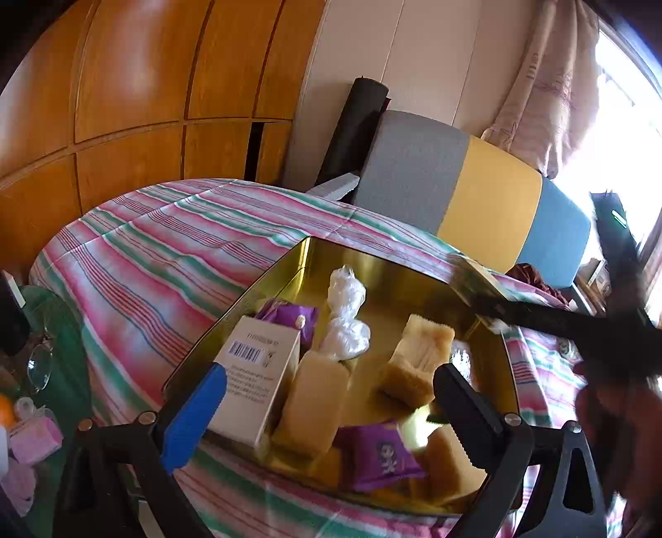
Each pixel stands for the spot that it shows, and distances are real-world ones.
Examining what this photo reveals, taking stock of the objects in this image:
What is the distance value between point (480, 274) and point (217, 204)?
1.630ft

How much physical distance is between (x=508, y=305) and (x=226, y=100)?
39.72 inches

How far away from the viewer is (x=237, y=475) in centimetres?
13.9

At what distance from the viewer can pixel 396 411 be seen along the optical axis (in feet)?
0.698

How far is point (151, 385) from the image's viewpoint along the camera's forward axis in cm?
17.3

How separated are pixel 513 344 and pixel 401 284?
19.8 cm

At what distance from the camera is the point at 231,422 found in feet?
0.412

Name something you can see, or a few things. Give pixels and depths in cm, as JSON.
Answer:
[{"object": "gold tin", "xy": [418, 286], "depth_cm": 33.0}, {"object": "white carton", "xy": [255, 377], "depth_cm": 15.4}]

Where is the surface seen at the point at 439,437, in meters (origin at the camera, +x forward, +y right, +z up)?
(0.158, 0.085, -0.114)

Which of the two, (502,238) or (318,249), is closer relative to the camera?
(318,249)

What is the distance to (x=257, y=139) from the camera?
959 millimetres

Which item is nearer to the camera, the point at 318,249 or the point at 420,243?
the point at 318,249

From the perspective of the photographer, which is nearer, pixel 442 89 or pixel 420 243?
pixel 420 243

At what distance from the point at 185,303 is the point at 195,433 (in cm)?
21.9

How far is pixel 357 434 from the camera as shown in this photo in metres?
0.154

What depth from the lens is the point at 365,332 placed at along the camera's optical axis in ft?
0.804

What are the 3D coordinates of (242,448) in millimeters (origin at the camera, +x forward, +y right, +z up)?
(123, -51, -94)

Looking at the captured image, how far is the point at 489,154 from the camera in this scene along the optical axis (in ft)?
2.545
